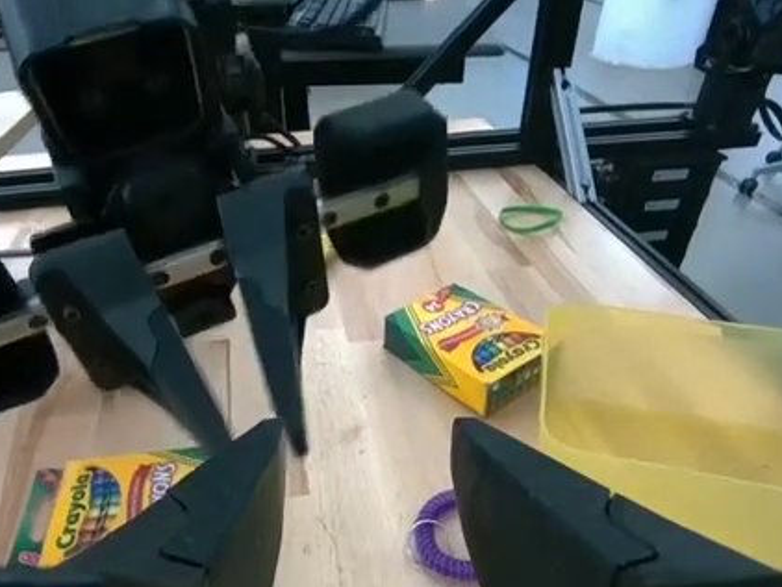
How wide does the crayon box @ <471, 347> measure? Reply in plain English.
10.2 centimeters or so.

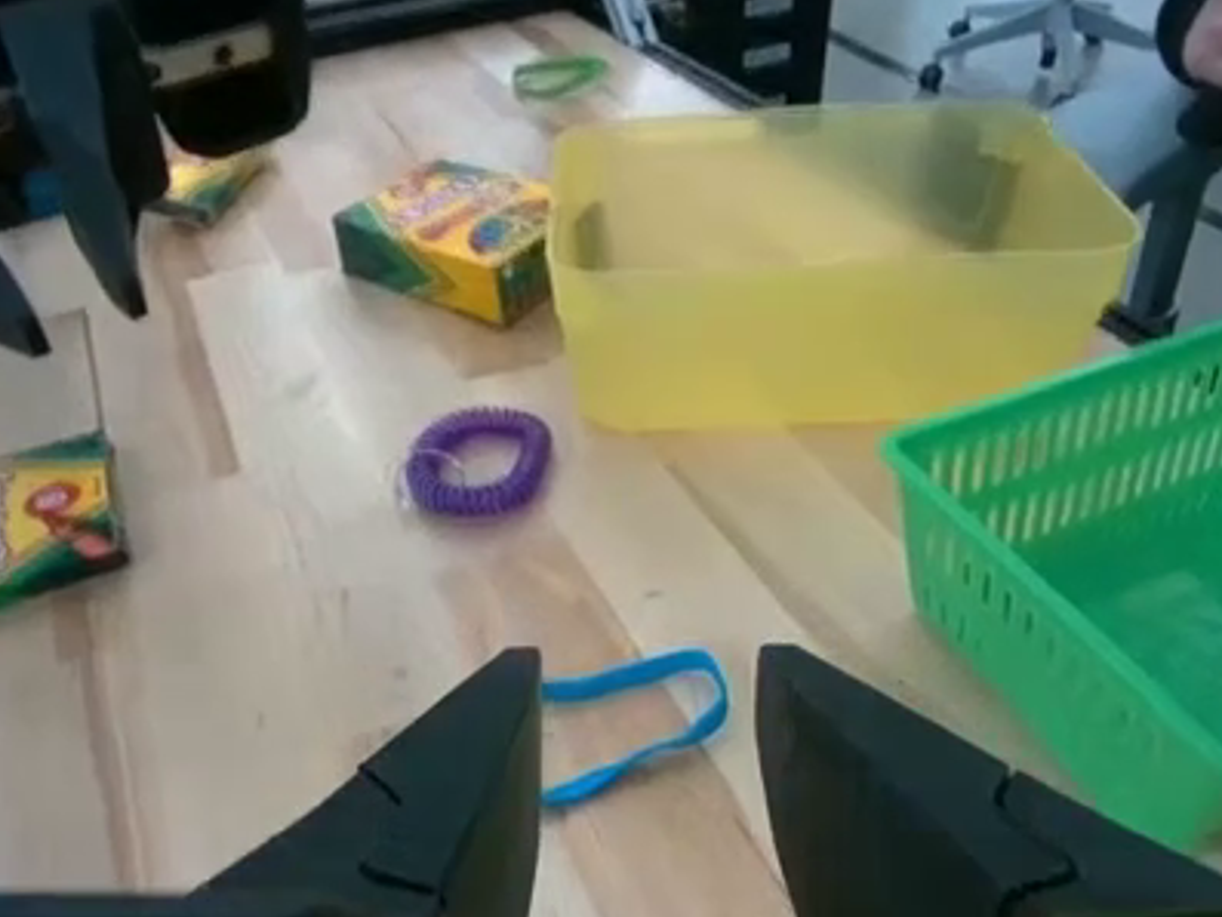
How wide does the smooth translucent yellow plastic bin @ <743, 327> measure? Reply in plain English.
17.3 centimeters or so.

